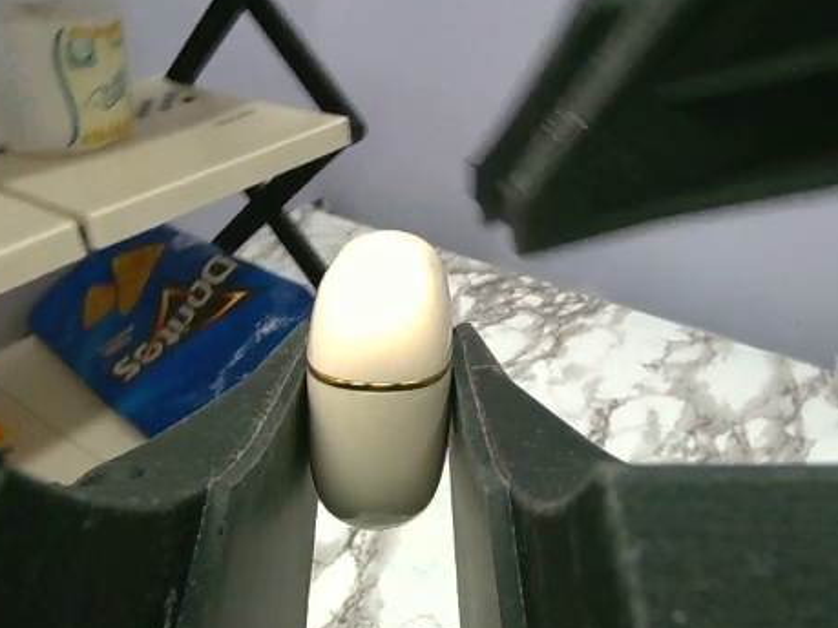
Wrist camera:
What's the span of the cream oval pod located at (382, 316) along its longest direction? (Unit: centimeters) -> It measures roughly 4.6 centimeters.
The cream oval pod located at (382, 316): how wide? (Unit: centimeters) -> roughly 2.1 centimeters
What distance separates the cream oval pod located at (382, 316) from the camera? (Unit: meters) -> It's roughly 0.104 meters from the lens.
